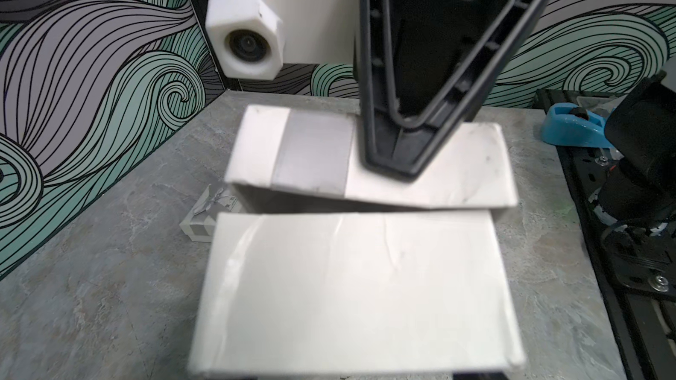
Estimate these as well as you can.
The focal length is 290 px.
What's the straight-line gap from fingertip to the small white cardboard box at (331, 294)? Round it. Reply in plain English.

Straight-line range from the fingertips to the small white cardboard box at (331, 294): 4 centimetres.

